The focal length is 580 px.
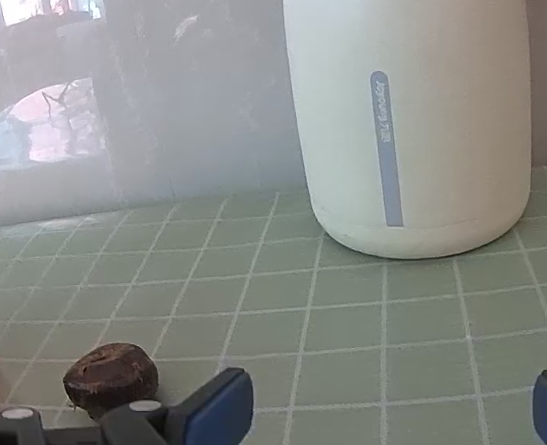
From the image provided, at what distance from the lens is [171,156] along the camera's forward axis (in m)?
0.447

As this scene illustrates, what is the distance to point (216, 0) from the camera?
1.264 feet

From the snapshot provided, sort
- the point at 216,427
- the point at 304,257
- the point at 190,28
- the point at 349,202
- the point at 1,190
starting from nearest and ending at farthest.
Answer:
1. the point at 216,427
2. the point at 349,202
3. the point at 304,257
4. the point at 190,28
5. the point at 1,190

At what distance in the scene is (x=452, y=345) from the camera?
0.232 metres

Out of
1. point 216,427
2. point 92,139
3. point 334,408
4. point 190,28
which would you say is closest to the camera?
point 216,427

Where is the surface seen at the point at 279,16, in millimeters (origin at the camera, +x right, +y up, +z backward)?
(0, 138, -382)

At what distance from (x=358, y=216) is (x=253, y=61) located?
0.164 metres

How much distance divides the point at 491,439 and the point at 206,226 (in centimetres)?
23.6

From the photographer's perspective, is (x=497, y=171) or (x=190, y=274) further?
(x=190, y=274)

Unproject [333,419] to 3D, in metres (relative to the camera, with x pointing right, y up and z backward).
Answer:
(0.021, -0.074, -0.212)

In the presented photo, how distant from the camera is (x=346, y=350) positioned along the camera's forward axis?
0.804 ft

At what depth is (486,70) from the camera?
25.0cm

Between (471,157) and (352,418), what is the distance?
0.134 metres

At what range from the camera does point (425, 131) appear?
10.15 inches

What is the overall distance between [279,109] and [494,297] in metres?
0.218

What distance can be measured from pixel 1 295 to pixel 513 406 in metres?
0.308

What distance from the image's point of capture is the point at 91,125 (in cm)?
44.8

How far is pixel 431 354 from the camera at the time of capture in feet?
0.758

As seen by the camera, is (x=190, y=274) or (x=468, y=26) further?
(x=190, y=274)

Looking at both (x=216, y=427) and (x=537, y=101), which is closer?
(x=216, y=427)

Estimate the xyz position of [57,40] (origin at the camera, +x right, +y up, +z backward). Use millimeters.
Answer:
(-173, 139, -422)

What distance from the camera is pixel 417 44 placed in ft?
0.800

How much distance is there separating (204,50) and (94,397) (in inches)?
10.43
